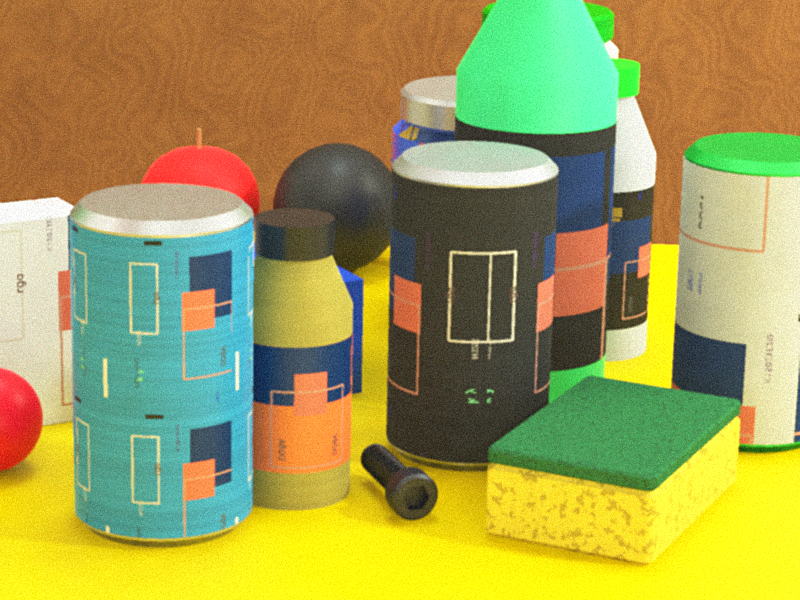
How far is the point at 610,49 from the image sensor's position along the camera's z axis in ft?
3.870

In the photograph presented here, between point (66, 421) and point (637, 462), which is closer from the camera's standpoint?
point (637, 462)

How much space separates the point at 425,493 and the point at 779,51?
27.89 inches

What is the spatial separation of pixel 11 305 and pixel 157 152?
1.973 feet

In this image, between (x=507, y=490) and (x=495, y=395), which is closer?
(x=507, y=490)

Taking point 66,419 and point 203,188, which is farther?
point 66,419

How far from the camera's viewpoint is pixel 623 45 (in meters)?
1.510

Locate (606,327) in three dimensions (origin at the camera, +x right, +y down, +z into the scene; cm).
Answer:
(9.1, 1.2, 103.3)

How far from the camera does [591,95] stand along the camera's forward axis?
3.223 feet

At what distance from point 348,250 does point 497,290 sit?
0.944 feet

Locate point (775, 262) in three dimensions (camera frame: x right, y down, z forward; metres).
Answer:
(0.150, -0.015, 0.933)

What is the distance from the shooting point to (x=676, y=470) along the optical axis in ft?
2.788

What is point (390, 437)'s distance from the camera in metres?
0.946

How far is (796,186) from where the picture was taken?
0.925m

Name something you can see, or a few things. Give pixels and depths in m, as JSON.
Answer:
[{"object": "bottle", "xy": [300, 363], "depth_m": 0.870}, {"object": "can", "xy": [162, 362], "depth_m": 0.824}]

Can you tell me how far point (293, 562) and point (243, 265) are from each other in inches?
4.25

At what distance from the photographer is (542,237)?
91.4 centimetres

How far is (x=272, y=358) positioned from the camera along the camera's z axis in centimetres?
87.0
